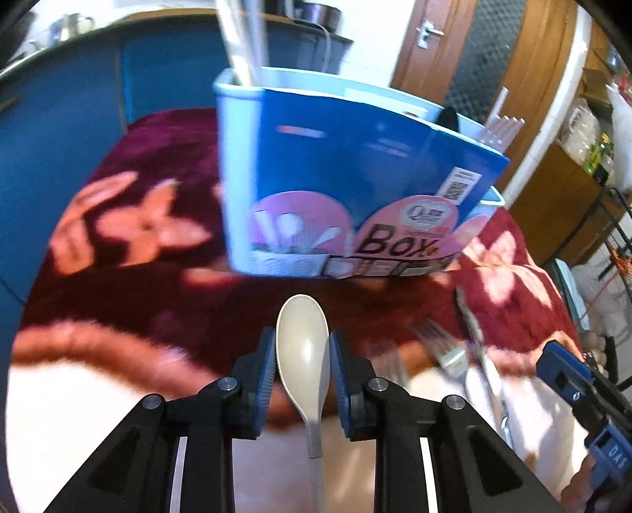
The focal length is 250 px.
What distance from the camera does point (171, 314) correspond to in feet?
0.41

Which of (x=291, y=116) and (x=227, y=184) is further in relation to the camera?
(x=227, y=184)

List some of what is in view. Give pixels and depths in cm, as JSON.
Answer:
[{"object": "cream spoon", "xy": [302, 346], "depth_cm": 11.4}]

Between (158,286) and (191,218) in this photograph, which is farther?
(191,218)

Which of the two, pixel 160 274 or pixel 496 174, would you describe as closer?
pixel 496 174

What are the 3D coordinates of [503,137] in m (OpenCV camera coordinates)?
(0.092, -0.059, 0.089)

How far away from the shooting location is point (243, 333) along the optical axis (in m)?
0.13

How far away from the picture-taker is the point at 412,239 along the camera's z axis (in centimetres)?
14.2

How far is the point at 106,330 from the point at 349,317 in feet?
0.49

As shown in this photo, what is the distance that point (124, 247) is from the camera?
16.0cm

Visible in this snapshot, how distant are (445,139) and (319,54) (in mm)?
1162

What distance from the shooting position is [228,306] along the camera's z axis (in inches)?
5.38

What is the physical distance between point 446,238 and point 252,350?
0.440 ft

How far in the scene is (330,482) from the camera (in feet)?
0.28

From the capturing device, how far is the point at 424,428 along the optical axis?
60mm

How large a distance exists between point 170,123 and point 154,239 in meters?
0.23

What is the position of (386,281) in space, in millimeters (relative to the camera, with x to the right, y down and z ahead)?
(50, 18, 175)

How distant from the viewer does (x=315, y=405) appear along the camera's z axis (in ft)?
0.33
